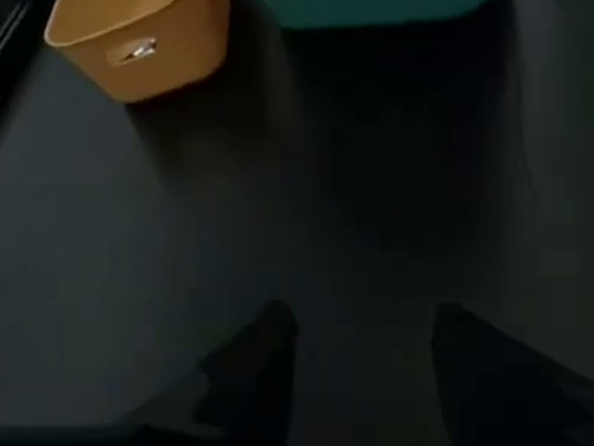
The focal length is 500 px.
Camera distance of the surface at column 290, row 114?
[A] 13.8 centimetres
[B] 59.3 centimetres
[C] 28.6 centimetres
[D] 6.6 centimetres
C
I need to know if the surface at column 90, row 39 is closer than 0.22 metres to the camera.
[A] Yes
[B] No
B
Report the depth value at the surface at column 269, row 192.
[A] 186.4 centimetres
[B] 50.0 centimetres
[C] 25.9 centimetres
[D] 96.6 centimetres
C
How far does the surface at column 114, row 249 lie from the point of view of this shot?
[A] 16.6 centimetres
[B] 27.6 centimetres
B
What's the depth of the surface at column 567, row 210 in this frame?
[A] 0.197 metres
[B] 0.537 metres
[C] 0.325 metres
A
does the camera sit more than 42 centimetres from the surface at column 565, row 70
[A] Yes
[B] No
B
